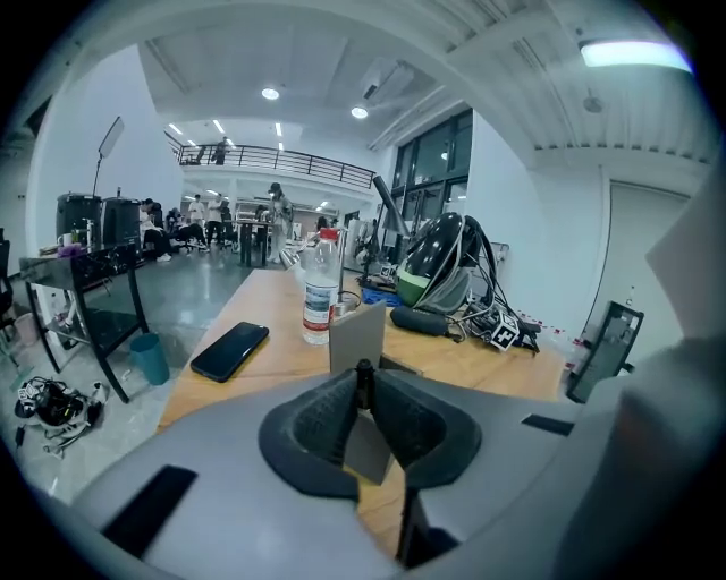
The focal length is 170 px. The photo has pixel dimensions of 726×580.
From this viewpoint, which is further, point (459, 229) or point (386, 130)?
point (386, 130)

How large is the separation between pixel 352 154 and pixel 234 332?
6583 millimetres

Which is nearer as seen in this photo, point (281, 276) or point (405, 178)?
point (281, 276)

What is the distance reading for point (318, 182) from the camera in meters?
5.12

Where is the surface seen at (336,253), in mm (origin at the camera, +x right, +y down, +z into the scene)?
(-51, -67, 316)

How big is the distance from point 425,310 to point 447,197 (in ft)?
13.81

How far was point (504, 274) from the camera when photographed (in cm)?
228.5

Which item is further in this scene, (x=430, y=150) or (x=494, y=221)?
(x=430, y=150)

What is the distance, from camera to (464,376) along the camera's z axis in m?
0.30

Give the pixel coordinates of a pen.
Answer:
(364, 370)

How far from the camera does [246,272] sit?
2.39 meters

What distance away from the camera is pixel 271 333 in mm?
338

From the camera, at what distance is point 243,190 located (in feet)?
13.70

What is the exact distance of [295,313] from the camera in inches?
17.65

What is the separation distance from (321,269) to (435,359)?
310mm

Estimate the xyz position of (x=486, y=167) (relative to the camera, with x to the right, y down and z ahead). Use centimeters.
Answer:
(226.9, -226.6, 237.2)

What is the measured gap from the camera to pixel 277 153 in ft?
13.82

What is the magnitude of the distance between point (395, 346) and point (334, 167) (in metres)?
6.38
